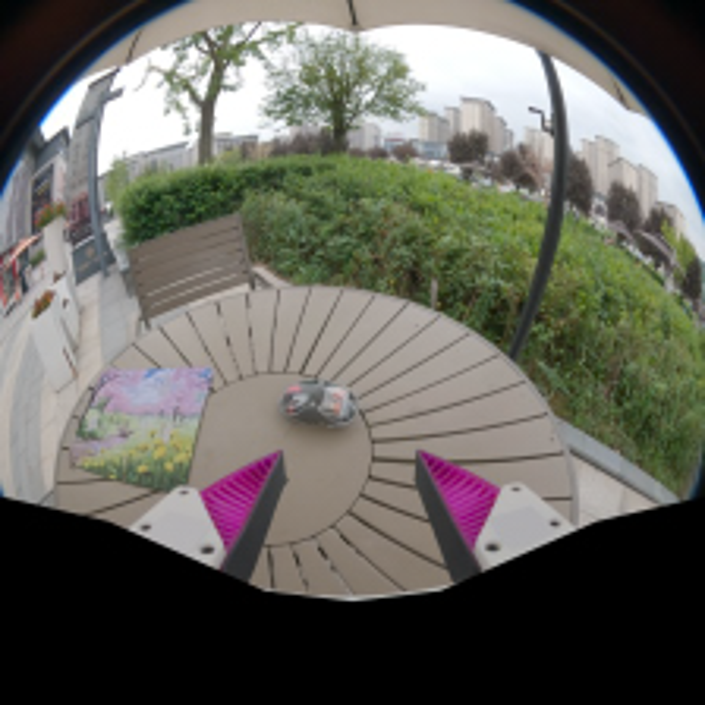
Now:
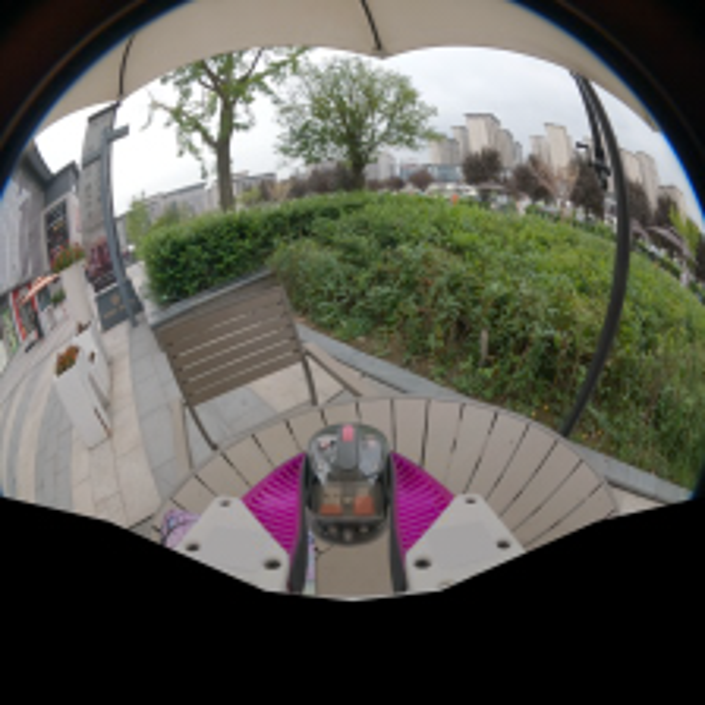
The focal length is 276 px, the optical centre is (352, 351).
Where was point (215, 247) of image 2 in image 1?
[188, 197]
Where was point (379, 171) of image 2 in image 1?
[363, 141]
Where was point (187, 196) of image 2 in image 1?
[167, 155]
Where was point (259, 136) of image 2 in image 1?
[245, 97]
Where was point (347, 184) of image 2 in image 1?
[328, 149]
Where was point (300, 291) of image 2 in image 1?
[264, 239]
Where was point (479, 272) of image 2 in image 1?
[436, 228]
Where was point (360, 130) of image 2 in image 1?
[346, 98]
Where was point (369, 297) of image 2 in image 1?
[329, 246]
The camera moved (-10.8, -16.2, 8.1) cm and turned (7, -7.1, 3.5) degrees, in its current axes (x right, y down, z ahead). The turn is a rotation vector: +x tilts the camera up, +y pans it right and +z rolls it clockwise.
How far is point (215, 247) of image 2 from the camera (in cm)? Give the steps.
Match in image 1: (188, 197)
Lens distortion: too large to triangulate
Depth: about 284.0 cm
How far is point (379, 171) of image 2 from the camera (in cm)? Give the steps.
Match in image 1: (363, 141)
Lens distortion: too large to triangulate
Depth: about 573.7 cm
